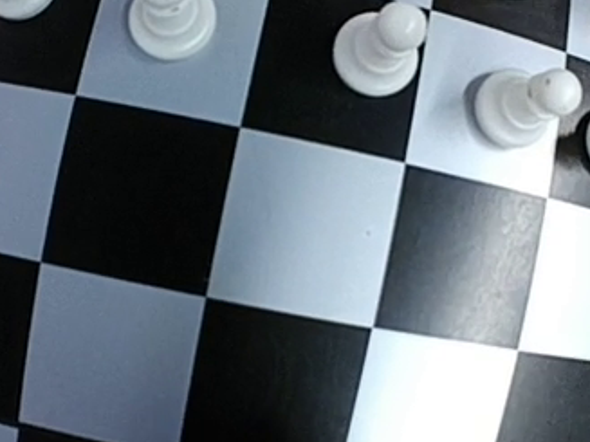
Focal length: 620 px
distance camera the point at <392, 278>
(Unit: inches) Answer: 4.5 in
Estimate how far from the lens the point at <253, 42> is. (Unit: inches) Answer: 4.4 in
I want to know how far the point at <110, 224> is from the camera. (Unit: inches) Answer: 4.3 in
